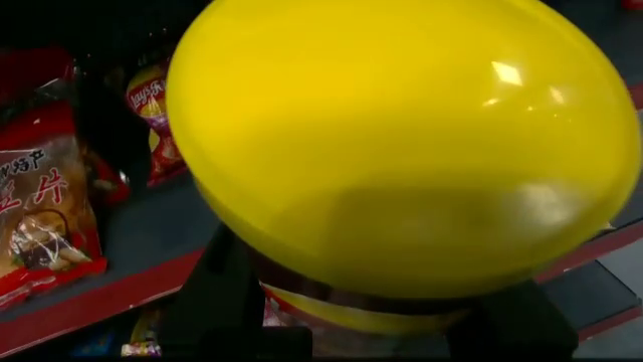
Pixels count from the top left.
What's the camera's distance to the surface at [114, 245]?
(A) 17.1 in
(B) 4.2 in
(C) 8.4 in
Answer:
(A)
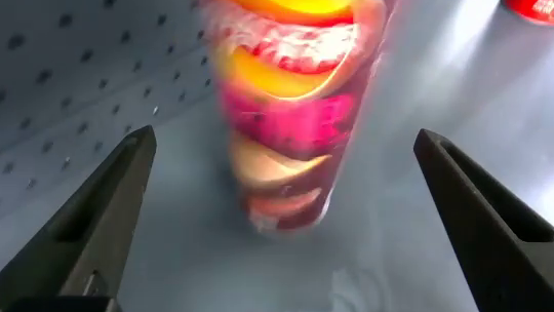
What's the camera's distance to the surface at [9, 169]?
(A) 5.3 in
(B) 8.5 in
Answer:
(B)
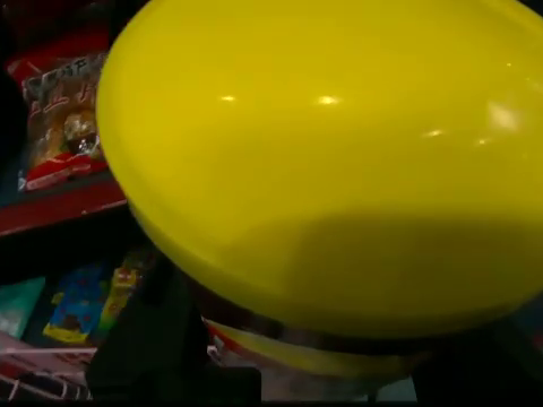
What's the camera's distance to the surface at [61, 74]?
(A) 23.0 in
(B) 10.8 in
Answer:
(A)
